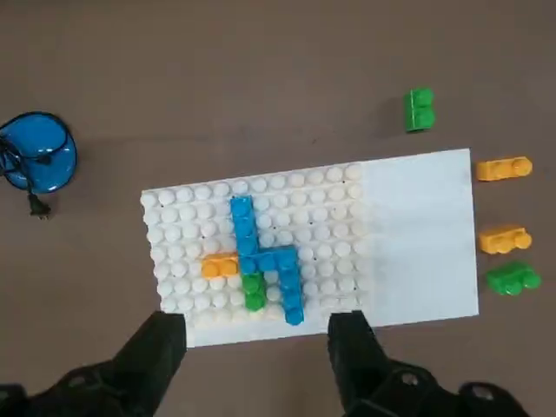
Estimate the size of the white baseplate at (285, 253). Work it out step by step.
Physical size: about 55.9 cm
Endpoints: (154, 269), (472, 231)
Apparent size = sqrt((472 - 154)^2 + (269 - 231)^2) = 320 px
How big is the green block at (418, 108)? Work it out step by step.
Physical size: about 6.3 cm
Endpoints: (418, 88), (420, 129)
Apparent size = sqrt((420 - 418)^2 + (129 - 88)^2) = 41 px
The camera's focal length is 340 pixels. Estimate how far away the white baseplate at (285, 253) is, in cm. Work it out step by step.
Distance from the camera = focal length * physical size / apparent size = 340 * 55.9 / 320 = 59.4 cm
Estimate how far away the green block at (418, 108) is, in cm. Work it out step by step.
Distance from the camera = focal length * physical size / apparent size = 340 * 6.3 / 41 = 52.2 cm
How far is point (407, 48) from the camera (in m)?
0.56
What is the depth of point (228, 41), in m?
0.57
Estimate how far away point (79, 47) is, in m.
0.57
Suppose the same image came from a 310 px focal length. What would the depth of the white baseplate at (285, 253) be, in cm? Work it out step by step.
Distance from the camera = focal length * physical size / apparent size = 310 * 55.9 / 320 = 54.2 cm
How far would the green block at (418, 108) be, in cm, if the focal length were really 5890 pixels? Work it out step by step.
Distance from the camera = focal length * physical size / apparent size = 5890 * 6.3 / 41 = 905.0 cm
